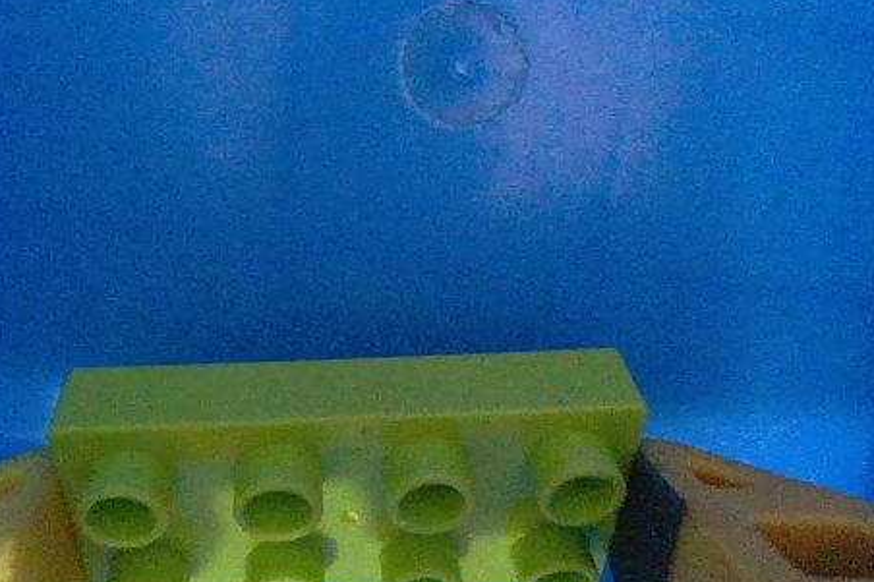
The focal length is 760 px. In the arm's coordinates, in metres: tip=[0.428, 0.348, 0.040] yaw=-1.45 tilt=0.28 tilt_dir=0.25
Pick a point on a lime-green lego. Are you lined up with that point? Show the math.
Lime-green lego: pixel (349, 412)
Where the gripper would land: (355, 488)
Offset right in the image ≈ 0.000 m
Offset up in the image ≈ 0.014 m
Image right, in the arm's axes = (cos(yaw), sin(yaw)) = (cos(-1.45), sin(-1.45)) = (0.121, -0.993)
Image up, in the arm's axes = (-sin(yaw), cos(yaw)) = (0.993, 0.121)
Move = offset right × image right + offset up × image up = 0.000 × (0.121, -0.993) + 0.014 × (0.993, 0.121) = (0.014, 0.002) m
Target = tip + move = (0.428, 0.348) + (0.014, 0.002) = (0.442, 0.350) m
Length of the move = √(0.014² + 0.002²) = 0.014 m
Lined up (within 0.02 m)? 0.014 < 0.02, so yes
